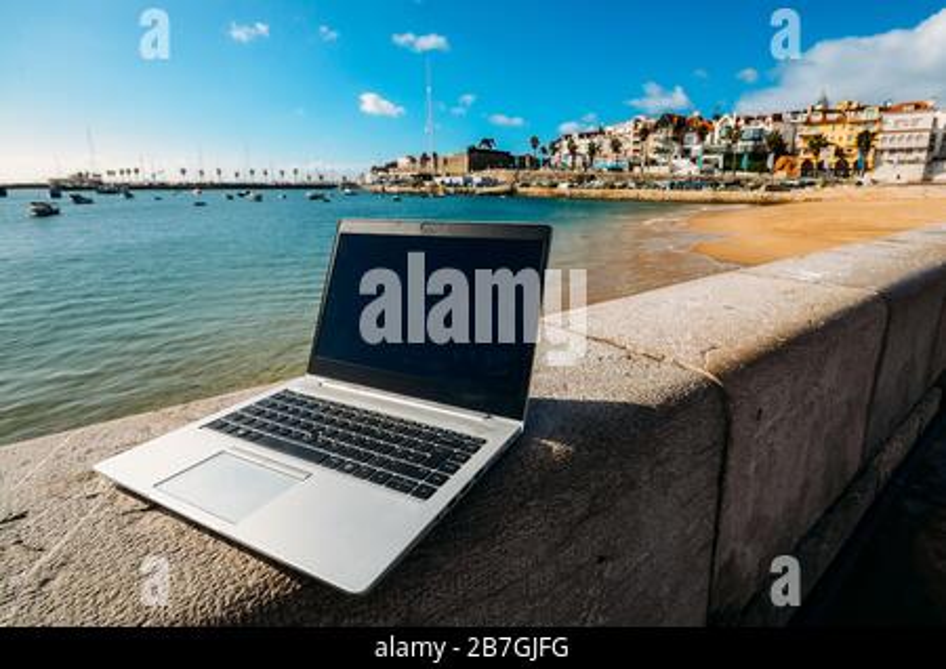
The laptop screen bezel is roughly 304 mm across.
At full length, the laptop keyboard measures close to 247 mm.
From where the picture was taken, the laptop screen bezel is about 705 mm away.
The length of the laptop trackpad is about 125 mm.
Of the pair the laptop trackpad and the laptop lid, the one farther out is the laptop lid.
